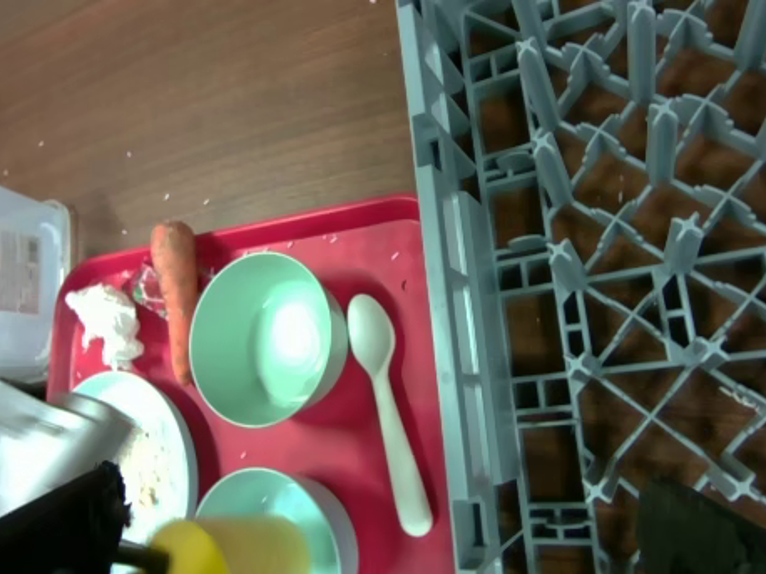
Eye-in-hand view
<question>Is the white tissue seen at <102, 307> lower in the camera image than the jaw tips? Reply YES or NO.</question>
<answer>NO.</answer>
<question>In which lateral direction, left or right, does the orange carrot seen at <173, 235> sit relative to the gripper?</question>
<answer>Measured against the claw, the orange carrot seen at <173, 235> lies left.</answer>
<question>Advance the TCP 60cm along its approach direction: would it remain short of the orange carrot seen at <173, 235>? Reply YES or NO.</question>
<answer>NO.</answer>
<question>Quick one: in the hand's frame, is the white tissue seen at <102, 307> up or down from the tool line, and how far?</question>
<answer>The gripper's vertical error to the white tissue seen at <102, 307>, expressed in its own frame, is 4.8in down.</answer>
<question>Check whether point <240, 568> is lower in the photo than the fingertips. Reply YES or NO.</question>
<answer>YES.</answer>
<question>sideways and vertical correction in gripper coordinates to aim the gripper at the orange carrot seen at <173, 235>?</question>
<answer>Aligning the claw with the orange carrot seen at <173, 235> in the end effector's frame takes 6.4in to the left and 2.3in down.</answer>
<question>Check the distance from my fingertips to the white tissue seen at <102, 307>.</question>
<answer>The white tissue seen at <102, 307> is located 16.7in from the end effector's fingertips.</answer>
